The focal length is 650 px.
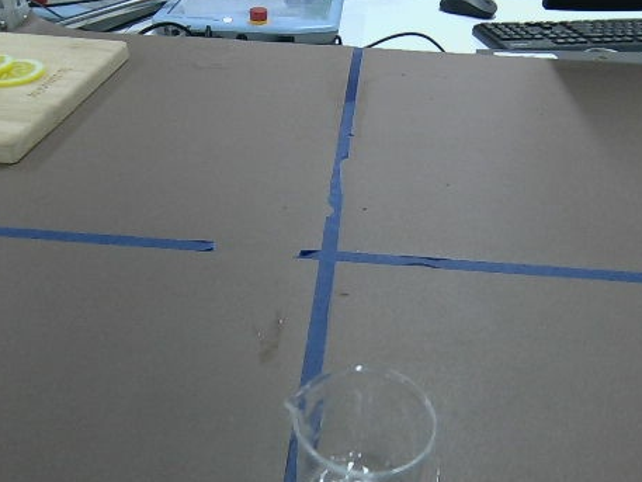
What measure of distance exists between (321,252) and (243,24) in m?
0.72

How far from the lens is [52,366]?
0.32 metres

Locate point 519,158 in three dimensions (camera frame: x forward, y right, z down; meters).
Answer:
(0.520, 0.158, -0.066)

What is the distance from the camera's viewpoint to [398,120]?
0.57m

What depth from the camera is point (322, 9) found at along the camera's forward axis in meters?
1.11

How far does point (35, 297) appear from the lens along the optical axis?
0.36 meters

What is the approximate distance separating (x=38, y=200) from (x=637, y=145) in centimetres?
47.1

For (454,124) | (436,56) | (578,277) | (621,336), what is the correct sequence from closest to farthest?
1. (621,336)
2. (578,277)
3. (454,124)
4. (436,56)

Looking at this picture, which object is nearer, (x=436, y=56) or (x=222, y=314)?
(x=222, y=314)

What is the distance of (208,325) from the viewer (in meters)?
0.35

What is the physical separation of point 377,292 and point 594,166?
24.6 cm

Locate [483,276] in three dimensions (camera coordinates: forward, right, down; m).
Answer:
(0.390, 0.098, 0.021)

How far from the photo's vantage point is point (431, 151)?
0.52m

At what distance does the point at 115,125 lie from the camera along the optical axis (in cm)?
54.4

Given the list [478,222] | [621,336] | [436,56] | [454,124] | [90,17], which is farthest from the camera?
[90,17]

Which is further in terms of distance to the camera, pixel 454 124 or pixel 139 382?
pixel 454 124

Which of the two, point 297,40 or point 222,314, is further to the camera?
point 297,40

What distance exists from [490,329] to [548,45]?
810 mm

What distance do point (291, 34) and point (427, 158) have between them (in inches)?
22.77

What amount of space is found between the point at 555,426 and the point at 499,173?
24.6cm

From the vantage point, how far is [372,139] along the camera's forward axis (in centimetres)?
53.8

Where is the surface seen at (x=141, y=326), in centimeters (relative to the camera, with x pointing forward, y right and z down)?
(34.4, -9.5, 4.6)

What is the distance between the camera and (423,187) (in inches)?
18.76
